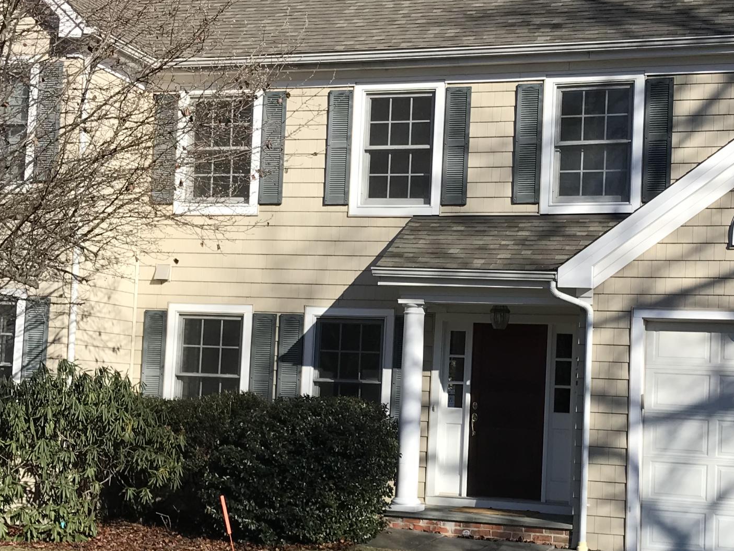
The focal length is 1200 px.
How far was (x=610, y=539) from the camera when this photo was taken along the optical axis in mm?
11584

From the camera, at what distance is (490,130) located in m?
14.1

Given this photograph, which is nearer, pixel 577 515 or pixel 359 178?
pixel 577 515

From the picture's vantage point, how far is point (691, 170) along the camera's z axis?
11484 millimetres

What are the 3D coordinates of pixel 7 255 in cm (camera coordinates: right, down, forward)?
(-279, -14, 955)

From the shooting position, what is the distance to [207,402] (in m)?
12.7

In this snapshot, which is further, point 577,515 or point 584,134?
point 584,134

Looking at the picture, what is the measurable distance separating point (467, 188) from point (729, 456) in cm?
453

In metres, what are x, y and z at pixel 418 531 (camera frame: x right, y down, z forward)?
(0.55, 2.72, 12.57)

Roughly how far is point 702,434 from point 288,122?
6.47 m

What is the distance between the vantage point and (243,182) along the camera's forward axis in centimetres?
1487

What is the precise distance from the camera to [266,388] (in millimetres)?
14304

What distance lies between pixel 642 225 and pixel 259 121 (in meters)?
5.18

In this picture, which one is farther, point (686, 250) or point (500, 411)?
point (500, 411)

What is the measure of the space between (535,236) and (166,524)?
5076 mm

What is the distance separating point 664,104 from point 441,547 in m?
5.57

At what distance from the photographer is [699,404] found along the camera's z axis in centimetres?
1155

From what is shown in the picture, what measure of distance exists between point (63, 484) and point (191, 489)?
128cm

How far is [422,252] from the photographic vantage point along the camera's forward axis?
13.1 metres

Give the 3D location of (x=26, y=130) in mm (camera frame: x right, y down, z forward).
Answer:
(-2946, -1249, 10710)

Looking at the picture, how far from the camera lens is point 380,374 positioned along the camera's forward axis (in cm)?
1400
